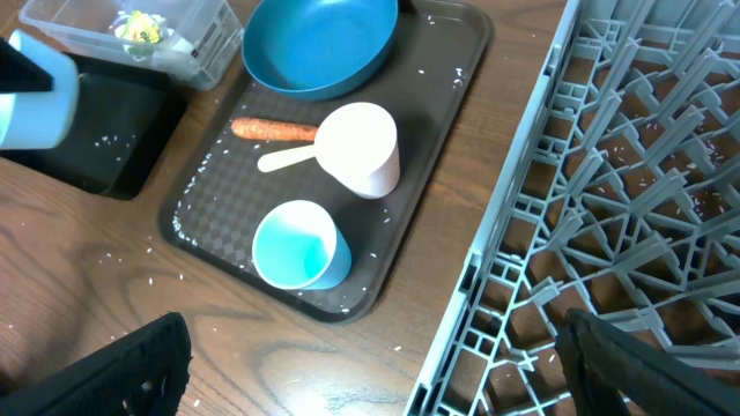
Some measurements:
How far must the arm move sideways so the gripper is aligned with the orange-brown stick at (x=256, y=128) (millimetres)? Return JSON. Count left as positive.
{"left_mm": 135}
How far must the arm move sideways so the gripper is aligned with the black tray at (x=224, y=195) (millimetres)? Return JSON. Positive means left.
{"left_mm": 175}
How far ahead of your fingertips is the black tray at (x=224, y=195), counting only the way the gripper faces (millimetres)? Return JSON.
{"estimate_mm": 349}
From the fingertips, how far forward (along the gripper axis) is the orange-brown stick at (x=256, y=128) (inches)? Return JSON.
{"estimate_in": 14.7}
